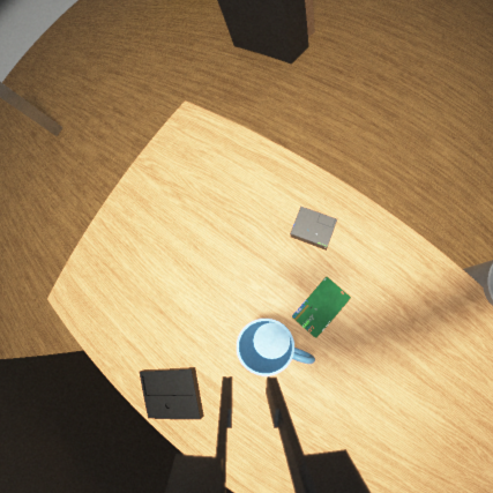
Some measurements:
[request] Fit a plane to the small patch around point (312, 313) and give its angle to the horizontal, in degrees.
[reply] About 0°
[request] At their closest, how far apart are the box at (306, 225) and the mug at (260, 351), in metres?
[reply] About 0.132 metres
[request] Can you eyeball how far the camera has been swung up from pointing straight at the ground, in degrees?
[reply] About 17°
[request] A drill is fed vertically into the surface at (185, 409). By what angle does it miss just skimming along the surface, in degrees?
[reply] About 90°
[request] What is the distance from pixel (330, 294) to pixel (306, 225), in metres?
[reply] About 0.116 metres
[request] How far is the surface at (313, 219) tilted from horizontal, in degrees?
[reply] About 0°
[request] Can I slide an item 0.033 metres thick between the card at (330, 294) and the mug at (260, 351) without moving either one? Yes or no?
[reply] No
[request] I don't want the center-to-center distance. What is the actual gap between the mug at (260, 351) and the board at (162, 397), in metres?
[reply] About 0.107 metres
